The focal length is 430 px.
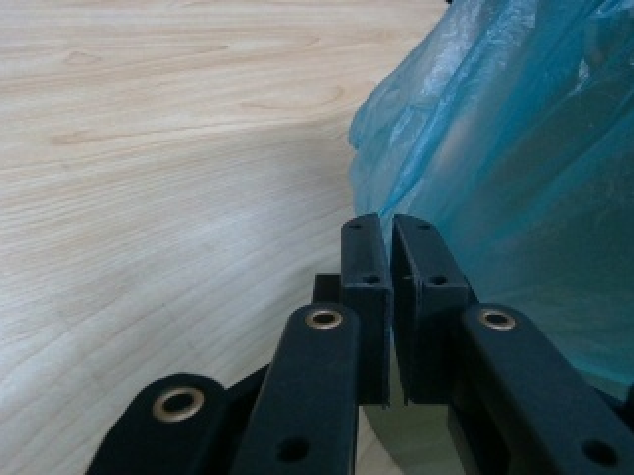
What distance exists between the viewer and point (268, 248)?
0.779 ft

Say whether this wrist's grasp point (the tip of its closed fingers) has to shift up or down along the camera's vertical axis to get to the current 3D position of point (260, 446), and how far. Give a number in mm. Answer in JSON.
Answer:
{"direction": "down", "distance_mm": 17}

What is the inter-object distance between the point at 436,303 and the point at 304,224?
0.182 m

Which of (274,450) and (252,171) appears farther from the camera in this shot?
(252,171)

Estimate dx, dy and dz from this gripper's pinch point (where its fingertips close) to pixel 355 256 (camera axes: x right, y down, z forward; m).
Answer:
(-0.009, -0.002, -0.019)

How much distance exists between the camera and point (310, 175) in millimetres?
281

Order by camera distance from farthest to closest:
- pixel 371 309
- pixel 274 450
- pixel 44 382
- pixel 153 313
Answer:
pixel 153 313
pixel 44 382
pixel 371 309
pixel 274 450

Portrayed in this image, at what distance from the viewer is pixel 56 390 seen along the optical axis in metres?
0.166

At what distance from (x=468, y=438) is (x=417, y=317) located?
0.022 metres

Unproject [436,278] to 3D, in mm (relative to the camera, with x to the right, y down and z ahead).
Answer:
(23, 8, 81)

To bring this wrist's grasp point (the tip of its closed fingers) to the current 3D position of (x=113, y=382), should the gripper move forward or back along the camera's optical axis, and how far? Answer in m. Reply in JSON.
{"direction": "forward", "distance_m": 0.062}

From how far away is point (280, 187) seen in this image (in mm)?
265

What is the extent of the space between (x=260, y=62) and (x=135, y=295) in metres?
0.210

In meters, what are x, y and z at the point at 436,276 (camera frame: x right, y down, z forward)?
(0.023, 0.007, 0.081)

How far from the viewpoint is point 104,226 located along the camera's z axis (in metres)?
0.208

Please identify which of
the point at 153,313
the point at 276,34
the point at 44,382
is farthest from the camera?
the point at 276,34

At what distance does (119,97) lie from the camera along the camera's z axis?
0.836 feet

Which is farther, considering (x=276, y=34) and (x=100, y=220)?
(x=276, y=34)

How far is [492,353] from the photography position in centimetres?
6.1

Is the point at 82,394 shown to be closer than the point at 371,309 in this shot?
No

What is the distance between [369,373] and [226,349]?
0.423 ft

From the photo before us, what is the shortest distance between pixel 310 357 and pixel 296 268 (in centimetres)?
17.3

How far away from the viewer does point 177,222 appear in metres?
0.224

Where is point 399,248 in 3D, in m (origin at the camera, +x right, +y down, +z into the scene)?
(0.019, 0.003, 0.100)

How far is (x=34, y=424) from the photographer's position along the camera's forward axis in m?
0.158

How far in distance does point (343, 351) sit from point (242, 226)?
0.181 metres

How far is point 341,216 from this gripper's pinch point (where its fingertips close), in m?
0.161
